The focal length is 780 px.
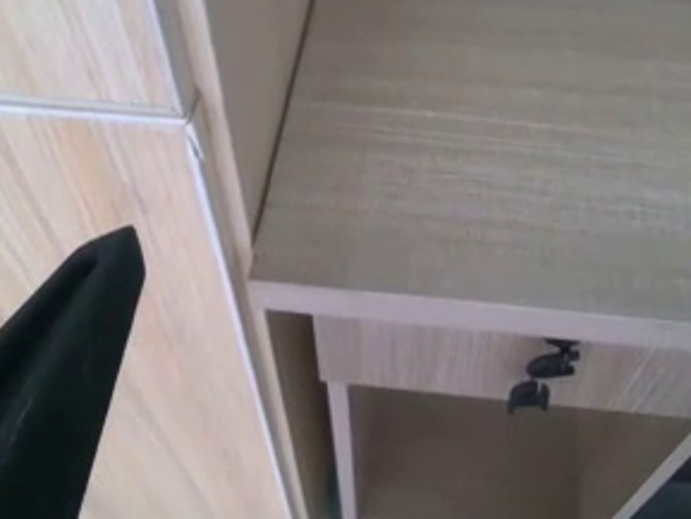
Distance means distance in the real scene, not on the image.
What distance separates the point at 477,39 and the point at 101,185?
273 mm

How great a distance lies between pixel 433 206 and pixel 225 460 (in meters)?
0.338

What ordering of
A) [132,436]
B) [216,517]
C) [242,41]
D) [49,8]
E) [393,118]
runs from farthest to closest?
[216,517], [132,436], [393,118], [242,41], [49,8]

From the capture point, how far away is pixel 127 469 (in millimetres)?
721

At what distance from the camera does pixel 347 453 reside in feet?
2.300

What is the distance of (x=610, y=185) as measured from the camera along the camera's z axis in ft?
1.474

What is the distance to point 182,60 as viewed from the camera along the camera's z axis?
31.4 centimetres

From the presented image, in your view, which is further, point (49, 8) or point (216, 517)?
point (216, 517)

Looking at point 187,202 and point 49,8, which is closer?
point 49,8

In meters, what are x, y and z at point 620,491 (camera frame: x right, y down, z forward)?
(0.268, 0.226, 0.754)

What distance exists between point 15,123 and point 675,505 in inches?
39.58

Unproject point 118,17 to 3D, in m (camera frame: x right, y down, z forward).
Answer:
(-0.081, -0.086, 0.288)

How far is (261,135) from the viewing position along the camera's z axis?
0.427 m

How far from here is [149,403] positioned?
579mm

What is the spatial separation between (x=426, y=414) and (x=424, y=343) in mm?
548

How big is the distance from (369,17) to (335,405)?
11.31 inches

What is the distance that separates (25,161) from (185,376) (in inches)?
8.48

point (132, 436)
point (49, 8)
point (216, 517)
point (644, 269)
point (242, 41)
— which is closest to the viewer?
point (49, 8)

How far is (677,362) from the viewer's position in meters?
0.459

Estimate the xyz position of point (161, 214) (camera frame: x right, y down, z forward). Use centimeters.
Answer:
(-8.7, -2.1, 38.1)

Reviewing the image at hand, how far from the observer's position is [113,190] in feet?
1.219

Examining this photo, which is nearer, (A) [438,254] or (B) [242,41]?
(B) [242,41]

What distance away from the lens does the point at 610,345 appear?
45.2 centimetres
